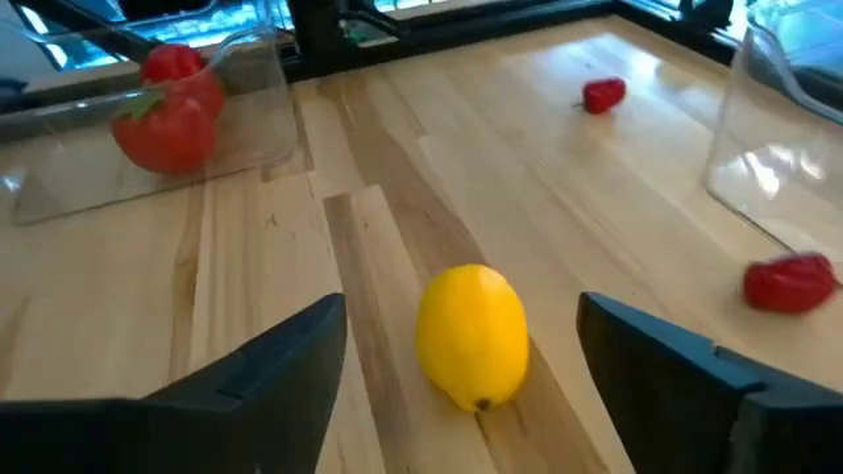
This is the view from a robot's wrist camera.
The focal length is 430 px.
- Comparing closeness to the camera, which of these claims is a mistake: the yellow lemon is nearer or the tomato seen at <165, 127> is nearer? Answer in JSON.
- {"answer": "the tomato is nearer"}
- Which has fewer pixel columns between it and the image's right edge: the yellow lemon or the tomato seen at <165, 127>? Answer in JSON.
- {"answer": "the yellow lemon"}
- Seen from the reverse side of a transparent slide of this photo, which side of the yellow lemon is the tomato seen at <165, 127> on: right or left? Answer in JSON.
- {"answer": "right"}
- Would the camera flash's light be weaker by the time it reached the yellow lemon than at the tomato seen at <165, 127>? Answer in JSON.
- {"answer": "no"}
